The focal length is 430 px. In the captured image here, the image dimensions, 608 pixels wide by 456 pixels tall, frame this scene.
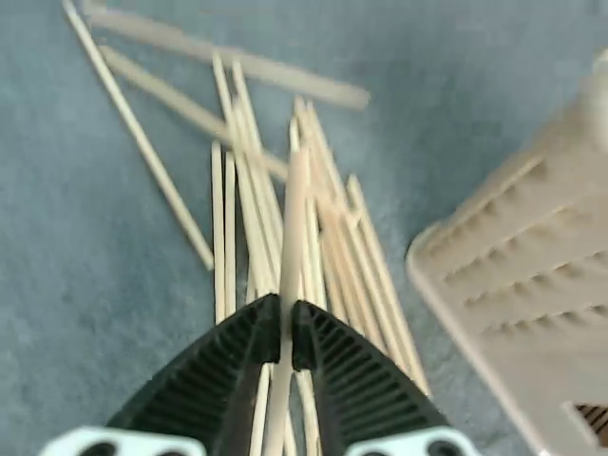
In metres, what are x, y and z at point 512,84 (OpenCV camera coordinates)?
(0.138, -0.101, 0.302)

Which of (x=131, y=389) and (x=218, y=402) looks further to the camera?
(x=131, y=389)

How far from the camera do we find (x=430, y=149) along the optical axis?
0.917 ft

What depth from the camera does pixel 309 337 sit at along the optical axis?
0.371ft

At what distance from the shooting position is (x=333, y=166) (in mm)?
268

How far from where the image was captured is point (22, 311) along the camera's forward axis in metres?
0.22

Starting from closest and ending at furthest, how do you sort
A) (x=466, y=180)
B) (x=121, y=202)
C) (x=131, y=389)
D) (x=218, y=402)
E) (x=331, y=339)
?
(x=218, y=402)
(x=331, y=339)
(x=131, y=389)
(x=121, y=202)
(x=466, y=180)

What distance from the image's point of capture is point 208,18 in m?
0.29

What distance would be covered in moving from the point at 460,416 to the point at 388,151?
0.16 metres

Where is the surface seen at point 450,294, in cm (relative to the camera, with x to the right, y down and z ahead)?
(7.2, 3.5, 22.8)

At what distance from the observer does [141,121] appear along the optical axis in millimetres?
262

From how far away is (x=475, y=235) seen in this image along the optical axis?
0.18 meters

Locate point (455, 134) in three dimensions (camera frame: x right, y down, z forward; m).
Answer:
(0.093, -0.062, 0.285)

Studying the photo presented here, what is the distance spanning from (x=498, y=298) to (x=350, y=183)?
0.11m

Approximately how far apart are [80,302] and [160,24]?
18.4 cm

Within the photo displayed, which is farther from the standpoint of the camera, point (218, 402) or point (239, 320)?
point (239, 320)

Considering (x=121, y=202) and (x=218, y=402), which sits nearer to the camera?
(x=218, y=402)

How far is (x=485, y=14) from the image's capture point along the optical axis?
318 mm

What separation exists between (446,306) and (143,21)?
0.861 ft

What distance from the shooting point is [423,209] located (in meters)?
0.27

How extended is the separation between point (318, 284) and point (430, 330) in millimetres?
70

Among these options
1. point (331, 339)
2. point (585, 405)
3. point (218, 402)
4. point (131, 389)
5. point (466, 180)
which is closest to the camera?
point (218, 402)

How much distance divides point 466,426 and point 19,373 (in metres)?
0.23
